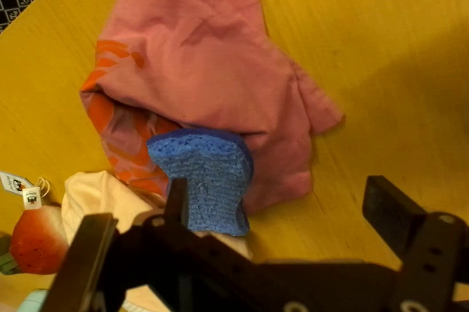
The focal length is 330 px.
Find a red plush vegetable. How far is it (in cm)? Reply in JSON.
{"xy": [39, 244], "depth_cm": 36.4}
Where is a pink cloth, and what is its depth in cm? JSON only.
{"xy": [214, 78], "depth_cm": 22.5}
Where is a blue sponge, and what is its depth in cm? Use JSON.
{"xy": [203, 155], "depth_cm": 21.2}
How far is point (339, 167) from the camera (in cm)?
28.7
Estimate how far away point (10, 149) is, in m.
0.380
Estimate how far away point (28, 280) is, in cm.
53.6
